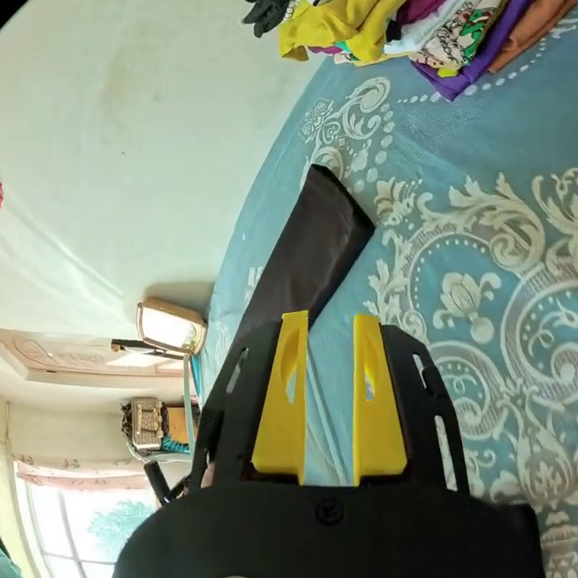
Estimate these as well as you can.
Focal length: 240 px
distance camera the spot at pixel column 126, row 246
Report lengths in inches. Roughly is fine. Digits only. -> 40
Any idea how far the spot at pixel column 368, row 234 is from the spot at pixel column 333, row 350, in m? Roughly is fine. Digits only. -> 0.17
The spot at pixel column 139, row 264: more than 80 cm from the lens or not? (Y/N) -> Y
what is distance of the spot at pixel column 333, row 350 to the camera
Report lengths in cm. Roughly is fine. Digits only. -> 35
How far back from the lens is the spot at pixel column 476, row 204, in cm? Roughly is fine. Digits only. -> 18
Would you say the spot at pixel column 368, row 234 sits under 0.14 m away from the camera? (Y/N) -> N
